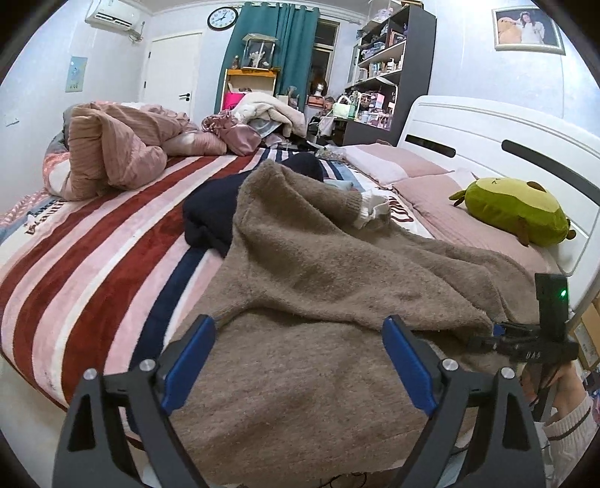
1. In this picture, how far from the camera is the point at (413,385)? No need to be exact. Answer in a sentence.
The camera sees the point at (413,385) at a depth of 73 millimetres.
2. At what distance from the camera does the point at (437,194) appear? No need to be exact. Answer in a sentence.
Measured from the camera, the point at (437,194) is 664 millimetres away.
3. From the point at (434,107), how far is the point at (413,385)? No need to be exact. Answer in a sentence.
The direct distance between the point at (434,107) and the point at (413,385) works out to 1555 millimetres.
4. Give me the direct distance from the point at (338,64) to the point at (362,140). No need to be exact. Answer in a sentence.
From the point at (338,64) to the point at (362,140) it is 1884 millimetres.
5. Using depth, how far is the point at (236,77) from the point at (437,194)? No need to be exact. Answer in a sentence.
Measured point to point, the point at (236,77) and the point at (437,194) are 2727 millimetres apart.
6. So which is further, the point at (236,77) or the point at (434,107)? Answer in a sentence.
Of the point at (236,77) and the point at (434,107), the camera is farther from the point at (236,77).
